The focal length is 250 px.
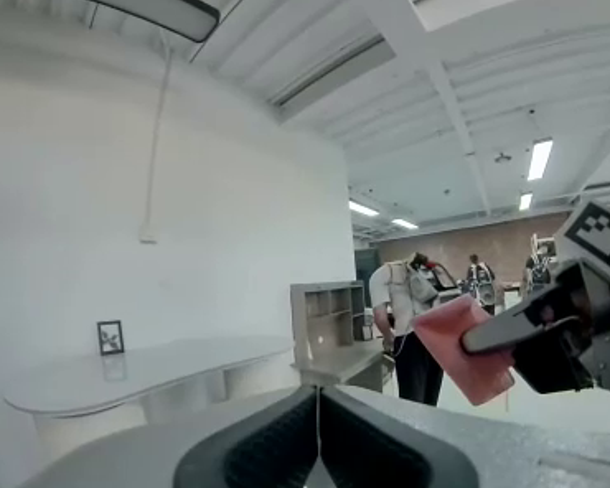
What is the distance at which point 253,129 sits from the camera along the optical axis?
1902 millimetres

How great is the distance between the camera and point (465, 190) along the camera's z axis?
388.2 centimetres

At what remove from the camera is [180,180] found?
1399 millimetres

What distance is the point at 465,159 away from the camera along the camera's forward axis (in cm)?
273.3

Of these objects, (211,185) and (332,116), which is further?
(332,116)

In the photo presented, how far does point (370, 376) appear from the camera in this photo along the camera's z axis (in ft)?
6.195

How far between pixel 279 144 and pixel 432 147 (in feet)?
6.354

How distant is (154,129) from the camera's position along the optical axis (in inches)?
51.64

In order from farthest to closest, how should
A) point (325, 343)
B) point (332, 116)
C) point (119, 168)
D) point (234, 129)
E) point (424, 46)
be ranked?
point (332, 116) → point (325, 343) → point (234, 129) → point (424, 46) → point (119, 168)

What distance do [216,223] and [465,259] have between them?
469.0 centimetres

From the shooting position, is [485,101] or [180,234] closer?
[180,234]

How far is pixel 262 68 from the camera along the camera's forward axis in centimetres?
174.4

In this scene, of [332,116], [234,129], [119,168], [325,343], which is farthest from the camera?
[332,116]

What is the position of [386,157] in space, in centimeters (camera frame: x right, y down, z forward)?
(105.7, -115.0, 309.8)

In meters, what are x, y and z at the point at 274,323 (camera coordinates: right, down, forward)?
(-0.220, 0.565, 1.693)

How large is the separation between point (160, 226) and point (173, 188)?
0.247m

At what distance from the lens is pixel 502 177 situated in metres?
3.253

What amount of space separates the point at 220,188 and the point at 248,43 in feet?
3.511

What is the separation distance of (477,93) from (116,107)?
8.955 feet

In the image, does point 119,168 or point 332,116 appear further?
point 332,116

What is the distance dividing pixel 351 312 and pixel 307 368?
0.728 meters

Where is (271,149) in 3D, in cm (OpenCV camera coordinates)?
(-28.2, -79.2, 201.4)

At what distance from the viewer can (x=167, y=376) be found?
0.690 meters
